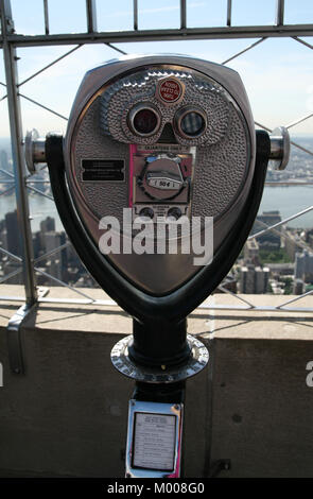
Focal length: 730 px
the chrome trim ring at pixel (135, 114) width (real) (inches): 1.9
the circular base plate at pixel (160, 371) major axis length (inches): 6.1
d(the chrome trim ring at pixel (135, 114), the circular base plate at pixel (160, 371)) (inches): 16.6
